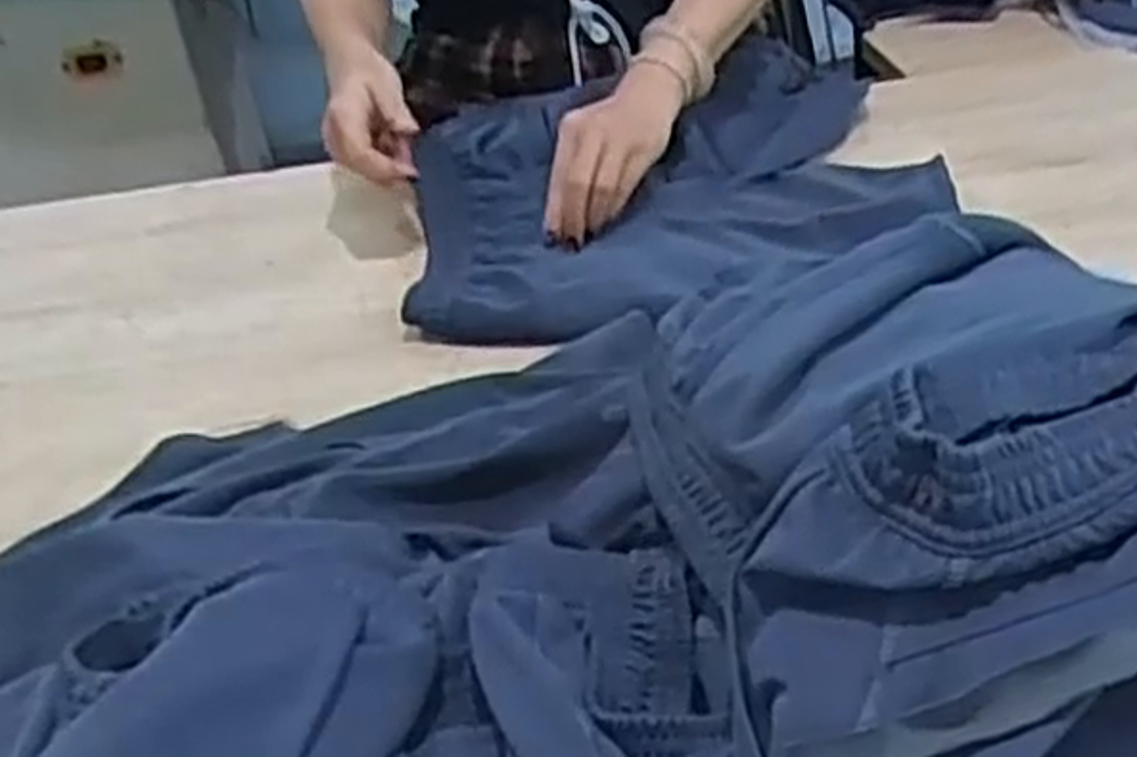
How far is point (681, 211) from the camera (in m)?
1.045
